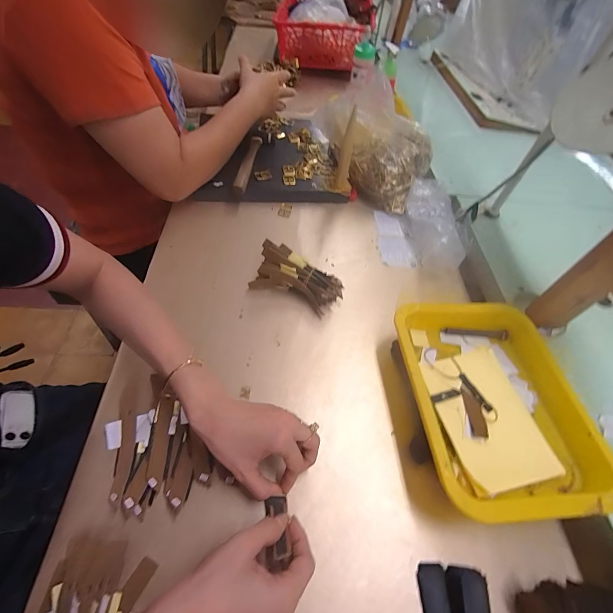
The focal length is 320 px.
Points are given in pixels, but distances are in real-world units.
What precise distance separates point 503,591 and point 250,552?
259 mm

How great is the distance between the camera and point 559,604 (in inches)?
10.84

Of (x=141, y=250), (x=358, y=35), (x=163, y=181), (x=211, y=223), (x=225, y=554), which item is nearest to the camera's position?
(x=225, y=554)

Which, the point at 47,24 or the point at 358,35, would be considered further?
the point at 358,35

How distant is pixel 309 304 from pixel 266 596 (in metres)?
0.343

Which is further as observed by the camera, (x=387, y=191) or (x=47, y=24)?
(x=387, y=191)

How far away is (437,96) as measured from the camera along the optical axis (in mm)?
1125

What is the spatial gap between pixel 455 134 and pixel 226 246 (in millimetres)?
982

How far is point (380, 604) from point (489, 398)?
9.91 inches

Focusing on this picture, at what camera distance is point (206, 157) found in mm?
551

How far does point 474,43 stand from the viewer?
1.023m

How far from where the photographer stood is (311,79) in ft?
3.262

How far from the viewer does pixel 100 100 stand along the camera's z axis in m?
0.432

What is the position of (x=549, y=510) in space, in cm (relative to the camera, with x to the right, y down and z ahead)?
(22.8, 19.2, 30.6)

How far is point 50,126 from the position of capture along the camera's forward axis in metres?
0.495

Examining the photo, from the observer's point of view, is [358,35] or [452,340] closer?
[452,340]

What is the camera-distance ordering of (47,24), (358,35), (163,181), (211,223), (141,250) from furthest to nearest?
(358,35) → (141,250) → (211,223) → (163,181) → (47,24)

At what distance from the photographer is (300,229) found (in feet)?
1.991

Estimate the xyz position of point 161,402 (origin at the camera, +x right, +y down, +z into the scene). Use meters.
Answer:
(-0.170, 0.112, 0.376)

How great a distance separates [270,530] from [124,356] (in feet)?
0.893

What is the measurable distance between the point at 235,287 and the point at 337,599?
401 mm

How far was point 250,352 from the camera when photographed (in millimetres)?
444

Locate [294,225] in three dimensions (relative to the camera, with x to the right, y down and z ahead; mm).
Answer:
(-22, -153, 614)
